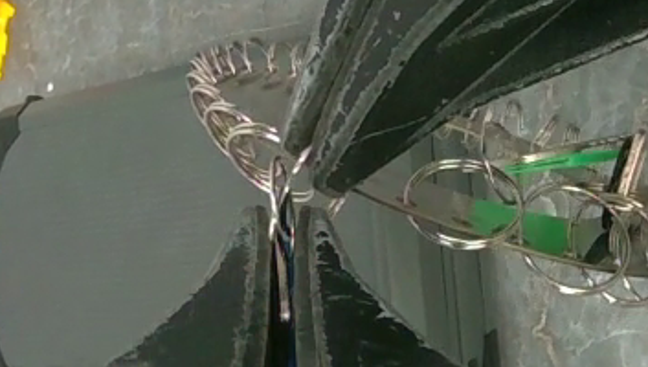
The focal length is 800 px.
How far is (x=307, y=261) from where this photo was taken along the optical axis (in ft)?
0.376

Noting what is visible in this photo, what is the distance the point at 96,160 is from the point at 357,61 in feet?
1.268

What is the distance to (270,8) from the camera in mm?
532

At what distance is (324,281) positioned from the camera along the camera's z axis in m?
0.106

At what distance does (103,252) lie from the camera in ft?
1.561

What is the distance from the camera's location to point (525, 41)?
5.56 inches

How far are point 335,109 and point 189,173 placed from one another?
0.319m

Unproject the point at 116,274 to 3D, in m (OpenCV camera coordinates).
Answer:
(-0.123, 0.053, 0.470)

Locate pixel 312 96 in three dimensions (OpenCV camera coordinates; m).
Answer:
(-0.002, -0.015, 0.134)

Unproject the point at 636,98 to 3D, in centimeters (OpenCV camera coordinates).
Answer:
(15.9, -4.4, 40.9)

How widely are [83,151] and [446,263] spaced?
236 millimetres

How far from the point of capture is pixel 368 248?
382mm

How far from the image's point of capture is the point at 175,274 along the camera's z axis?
1.460 ft

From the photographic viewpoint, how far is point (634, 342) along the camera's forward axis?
41.5 centimetres

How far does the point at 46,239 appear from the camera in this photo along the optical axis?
1.655 feet

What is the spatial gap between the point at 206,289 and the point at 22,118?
46.3 centimetres
